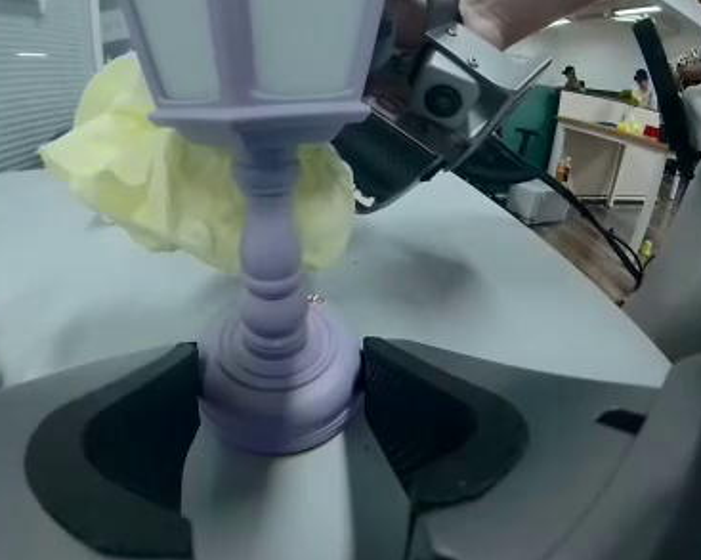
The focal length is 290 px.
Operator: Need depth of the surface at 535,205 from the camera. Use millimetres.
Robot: 2454 mm
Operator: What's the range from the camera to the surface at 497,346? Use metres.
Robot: 0.165 m
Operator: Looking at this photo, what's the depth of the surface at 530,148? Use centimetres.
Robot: 223.3 cm
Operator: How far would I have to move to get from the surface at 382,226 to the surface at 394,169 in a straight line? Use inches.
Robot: 4.6 in
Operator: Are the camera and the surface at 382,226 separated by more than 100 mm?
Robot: yep
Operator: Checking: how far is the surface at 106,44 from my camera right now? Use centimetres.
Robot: 96.8 cm
